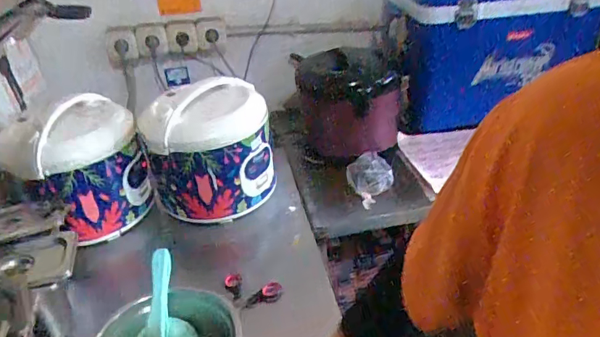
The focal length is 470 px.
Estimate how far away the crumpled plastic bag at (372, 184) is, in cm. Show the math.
Opposite edges: (357, 157), (384, 192)
Actual size ≈ 10.6 cm
Size in pixels = √((384 - 357)² + (192 - 157)²) = 44 px
Depth = focal length × actual size / size in pixels = 470 × 10.6 / 44 = 113.2 cm
